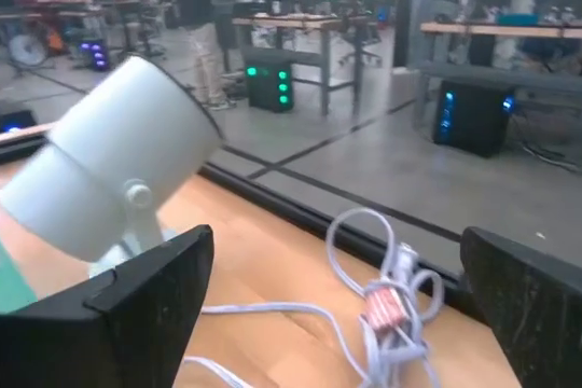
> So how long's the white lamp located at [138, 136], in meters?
0.153
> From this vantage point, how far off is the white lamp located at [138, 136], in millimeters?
266
